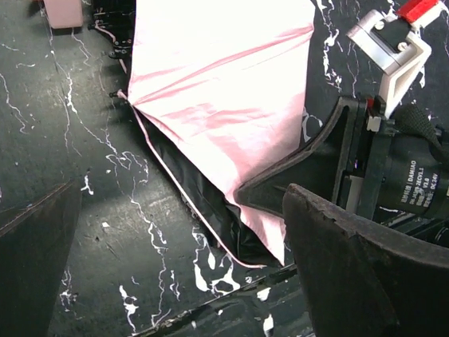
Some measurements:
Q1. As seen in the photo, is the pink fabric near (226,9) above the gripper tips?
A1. Yes.

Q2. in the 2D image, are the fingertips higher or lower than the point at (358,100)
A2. Lower.

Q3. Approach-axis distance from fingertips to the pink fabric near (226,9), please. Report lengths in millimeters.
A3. Approx. 124 mm.

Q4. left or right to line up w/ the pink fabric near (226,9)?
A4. Right.

